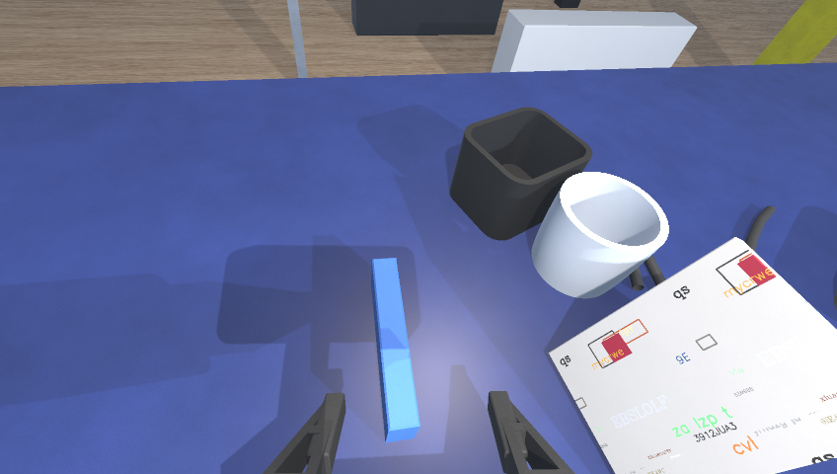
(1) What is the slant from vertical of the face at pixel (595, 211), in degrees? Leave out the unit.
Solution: 2
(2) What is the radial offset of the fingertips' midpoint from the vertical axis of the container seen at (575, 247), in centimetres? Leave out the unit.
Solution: 15
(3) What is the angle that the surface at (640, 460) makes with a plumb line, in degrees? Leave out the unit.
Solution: 28
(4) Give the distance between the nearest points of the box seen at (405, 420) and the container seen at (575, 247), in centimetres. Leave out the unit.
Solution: 9
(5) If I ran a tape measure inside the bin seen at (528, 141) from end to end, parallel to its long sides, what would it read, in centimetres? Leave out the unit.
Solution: 6
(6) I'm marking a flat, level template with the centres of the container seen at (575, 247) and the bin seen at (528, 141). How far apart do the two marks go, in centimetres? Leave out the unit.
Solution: 7
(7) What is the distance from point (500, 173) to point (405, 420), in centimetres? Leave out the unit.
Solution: 14
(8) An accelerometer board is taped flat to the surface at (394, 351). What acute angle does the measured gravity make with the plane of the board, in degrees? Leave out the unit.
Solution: 90
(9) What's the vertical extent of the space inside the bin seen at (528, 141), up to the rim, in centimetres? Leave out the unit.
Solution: 5
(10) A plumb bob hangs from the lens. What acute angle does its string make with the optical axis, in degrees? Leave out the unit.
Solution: 39
